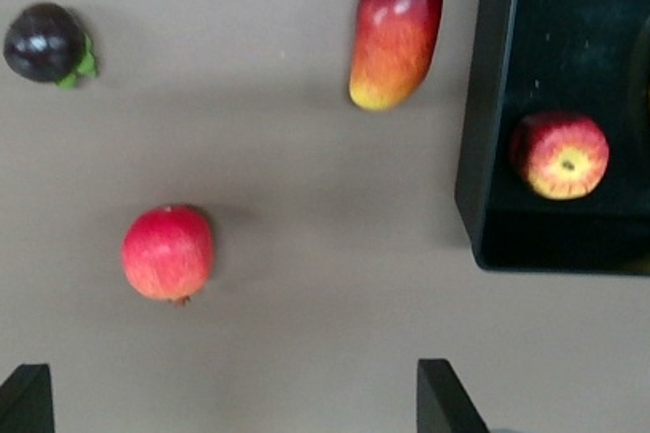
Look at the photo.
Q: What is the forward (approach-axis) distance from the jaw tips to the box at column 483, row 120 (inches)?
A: It's 11.8 in.
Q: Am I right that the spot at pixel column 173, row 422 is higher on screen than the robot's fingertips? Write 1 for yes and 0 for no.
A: 0.
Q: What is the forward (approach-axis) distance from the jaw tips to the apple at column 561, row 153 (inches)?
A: It's 12.1 in.
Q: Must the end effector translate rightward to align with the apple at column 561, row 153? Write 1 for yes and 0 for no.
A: 1
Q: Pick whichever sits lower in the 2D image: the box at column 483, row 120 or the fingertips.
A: The fingertips are lower in the 2D image.
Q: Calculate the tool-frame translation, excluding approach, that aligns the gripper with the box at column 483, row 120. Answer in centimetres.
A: It's 16.3 cm to the right and 5.3 cm up in the gripper's frame.
